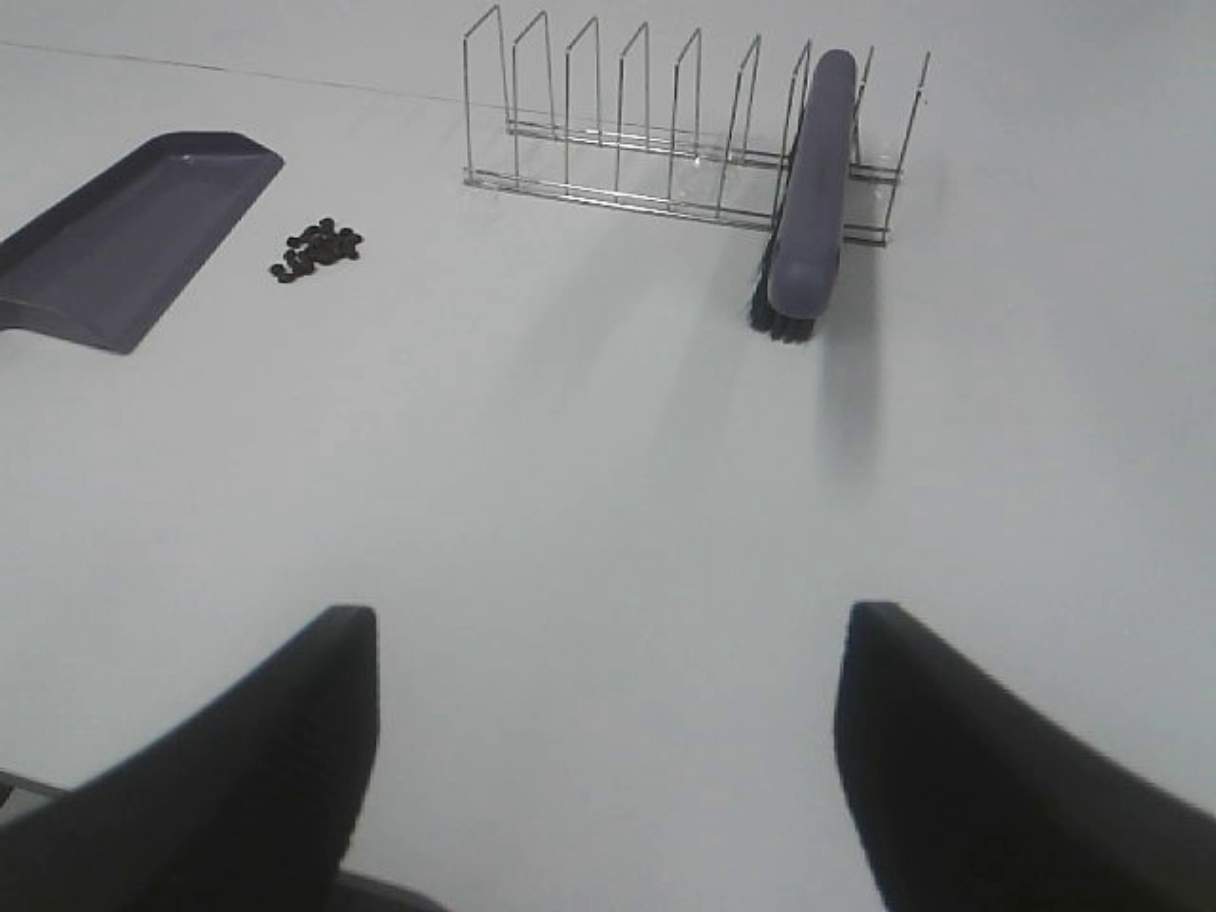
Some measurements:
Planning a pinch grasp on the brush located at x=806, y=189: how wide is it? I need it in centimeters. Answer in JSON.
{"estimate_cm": 3.2}
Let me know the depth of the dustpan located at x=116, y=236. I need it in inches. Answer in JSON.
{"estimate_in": 24.2}
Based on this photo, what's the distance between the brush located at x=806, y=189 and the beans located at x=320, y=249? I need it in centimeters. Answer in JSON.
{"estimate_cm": 31.5}
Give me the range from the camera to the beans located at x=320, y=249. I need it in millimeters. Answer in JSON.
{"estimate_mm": 612}
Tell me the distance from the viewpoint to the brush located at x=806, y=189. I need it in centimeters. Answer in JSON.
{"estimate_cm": 47.5}
